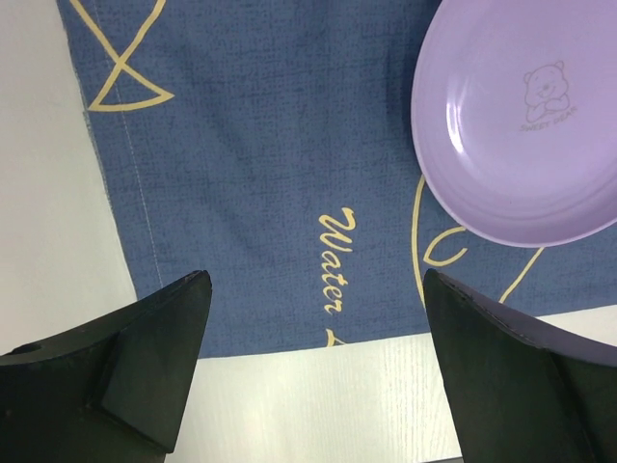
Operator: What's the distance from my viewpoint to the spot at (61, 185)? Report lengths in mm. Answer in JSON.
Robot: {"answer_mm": 239}
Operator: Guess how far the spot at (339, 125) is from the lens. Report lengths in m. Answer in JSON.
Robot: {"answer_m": 0.24}
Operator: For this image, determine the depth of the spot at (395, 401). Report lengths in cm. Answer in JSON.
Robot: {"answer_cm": 34}
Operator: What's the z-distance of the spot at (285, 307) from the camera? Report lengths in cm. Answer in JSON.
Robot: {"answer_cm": 29}
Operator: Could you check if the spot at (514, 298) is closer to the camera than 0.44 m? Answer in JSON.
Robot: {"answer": true}
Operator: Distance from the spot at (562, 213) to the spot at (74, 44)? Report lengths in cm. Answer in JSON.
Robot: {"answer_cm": 34}
